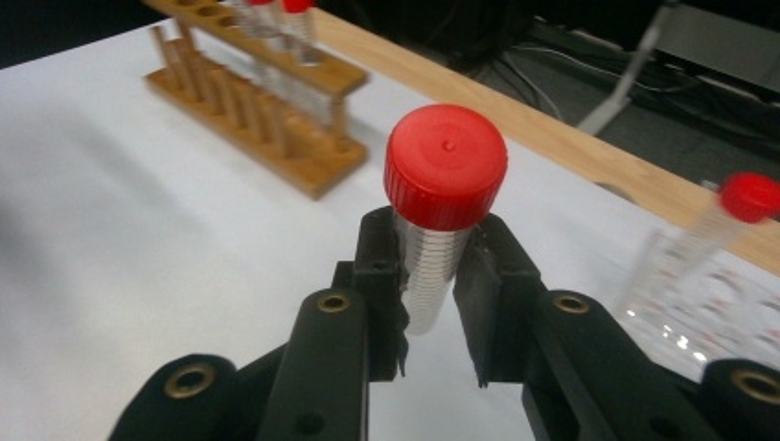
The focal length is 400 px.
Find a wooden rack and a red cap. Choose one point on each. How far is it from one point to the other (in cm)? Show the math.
Wooden rack: at (304, 147), depth ≈ 34.0 cm
Red cap: at (749, 190), depth ≈ 16.9 cm
Difference in the image plane ≈ 23.0 cm
Depth difference = 34.0 - 16.9 = 17.1 cm
Straight-line distance = √(difference in the image plane² + depth difference²) = √(23.0² + 17.1²) = 28.7 cm
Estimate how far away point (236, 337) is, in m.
0.245
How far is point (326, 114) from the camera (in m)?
0.338
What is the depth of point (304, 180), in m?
0.315
